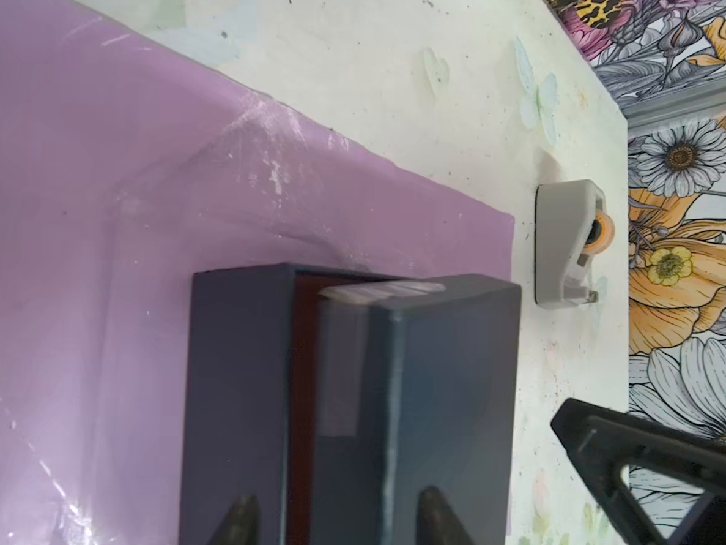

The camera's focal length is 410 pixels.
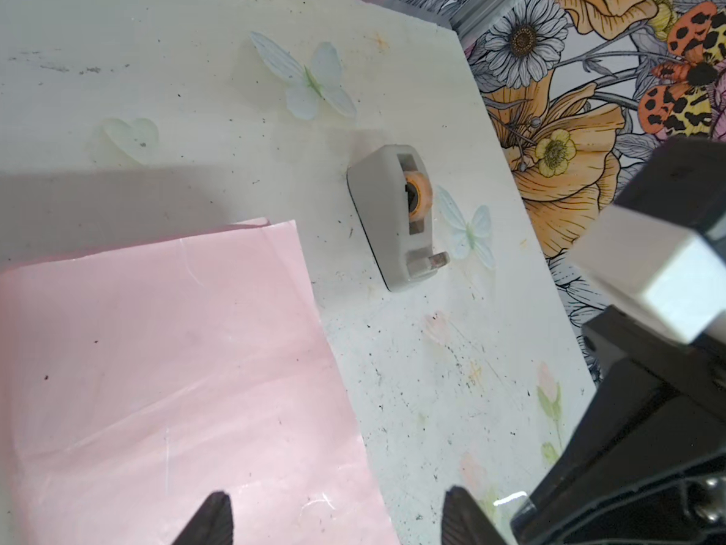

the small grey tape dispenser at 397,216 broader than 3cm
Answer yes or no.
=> yes
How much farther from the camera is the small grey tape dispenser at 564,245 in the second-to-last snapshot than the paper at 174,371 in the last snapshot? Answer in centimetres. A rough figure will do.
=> 23
